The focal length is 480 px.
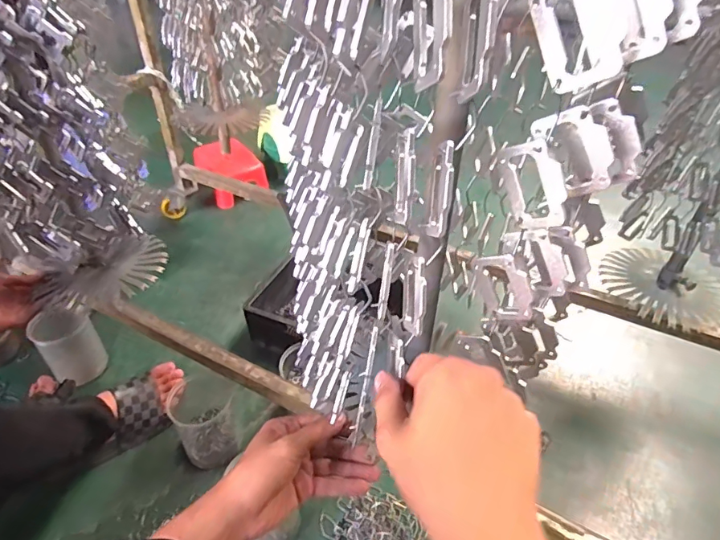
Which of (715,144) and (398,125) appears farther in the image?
(715,144)

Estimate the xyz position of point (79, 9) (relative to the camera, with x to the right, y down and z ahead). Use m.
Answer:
(-0.348, -0.322, 0.584)

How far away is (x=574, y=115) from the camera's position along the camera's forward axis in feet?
0.873

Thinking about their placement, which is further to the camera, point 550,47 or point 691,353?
point 691,353

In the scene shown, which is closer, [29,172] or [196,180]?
[29,172]

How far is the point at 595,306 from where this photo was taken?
847mm

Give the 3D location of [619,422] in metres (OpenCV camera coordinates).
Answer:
(0.483, 0.283, 0.898)

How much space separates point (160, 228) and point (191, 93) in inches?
22.96

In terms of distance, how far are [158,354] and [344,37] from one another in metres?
0.960

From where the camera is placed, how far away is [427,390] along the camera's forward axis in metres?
0.283

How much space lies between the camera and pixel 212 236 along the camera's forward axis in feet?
4.501

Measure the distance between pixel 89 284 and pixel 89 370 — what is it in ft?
0.932

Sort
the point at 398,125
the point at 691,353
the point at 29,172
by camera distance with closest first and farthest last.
the point at 398,125 → the point at 29,172 → the point at 691,353

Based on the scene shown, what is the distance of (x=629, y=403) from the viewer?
92.7 cm

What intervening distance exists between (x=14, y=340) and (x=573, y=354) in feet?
3.958

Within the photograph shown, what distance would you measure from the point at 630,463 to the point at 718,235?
16.59 inches

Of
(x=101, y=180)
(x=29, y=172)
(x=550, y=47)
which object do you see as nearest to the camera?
(x=550, y=47)

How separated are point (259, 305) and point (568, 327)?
0.695 meters

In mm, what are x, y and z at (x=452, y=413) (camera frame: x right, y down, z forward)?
(52, 80, 267)

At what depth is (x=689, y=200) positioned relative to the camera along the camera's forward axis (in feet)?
2.233

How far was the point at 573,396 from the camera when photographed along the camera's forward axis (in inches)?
37.02

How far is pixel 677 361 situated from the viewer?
1015mm

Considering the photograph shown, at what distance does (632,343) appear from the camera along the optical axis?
3.476 ft
